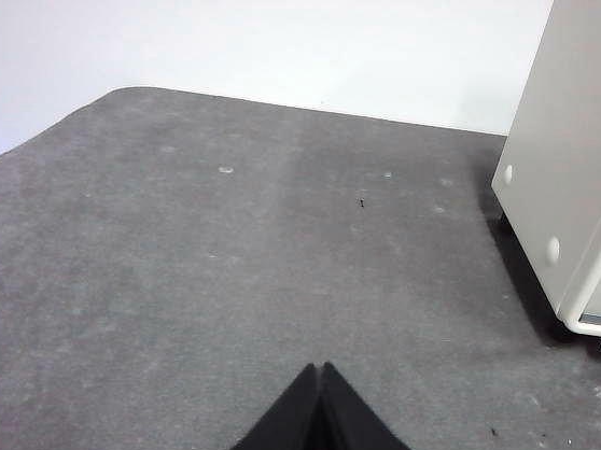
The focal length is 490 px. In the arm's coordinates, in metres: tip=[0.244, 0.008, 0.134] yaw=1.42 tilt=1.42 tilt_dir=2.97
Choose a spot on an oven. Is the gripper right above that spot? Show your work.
Oven: pixel (598, 162)
Where the gripper would land: below the image
Gap right in the image ≈ 0.159 m
Gap up in the image ≈ 0.181 m
Image right, in the arm's axes = (cos(yaw), sin(yaw)) = (cos(1.42), sin(1.42)) = (0.150, 0.989)
Image up, in the arm's axes = (-sin(yaw), cos(yaw)) = (-0.989, 0.150)
Move = gap right × image right + gap up × image up = 0.159 × (0.150, 0.989) + 0.181 × (-0.989, 0.150) = (-0.155, 0.184) m
Goal = tip + move = (0.244, 0.008) + (-0.155, 0.184) = (0.089, 0.192) m
Distance to move = √((-0.155)² + 0.184²) = 0.241 m
Lined up (within 0.02 m)? 0.241 ≥ 0.02, so no
